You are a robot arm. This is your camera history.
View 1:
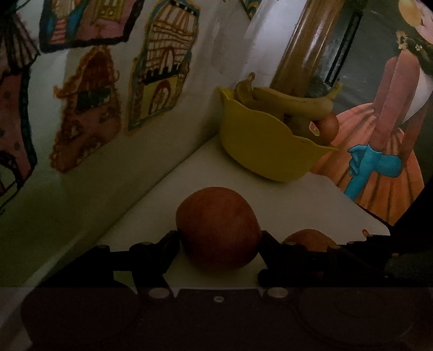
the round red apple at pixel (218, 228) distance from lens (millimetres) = 122
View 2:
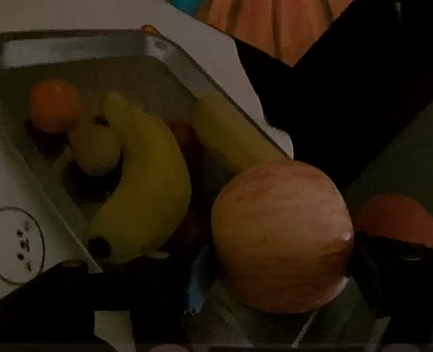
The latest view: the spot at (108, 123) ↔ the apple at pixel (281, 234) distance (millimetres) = 146
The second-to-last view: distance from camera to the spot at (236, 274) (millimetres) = 165
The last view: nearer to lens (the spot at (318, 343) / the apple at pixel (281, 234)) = apple at pixel (281, 234)
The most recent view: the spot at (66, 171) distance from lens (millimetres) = 207
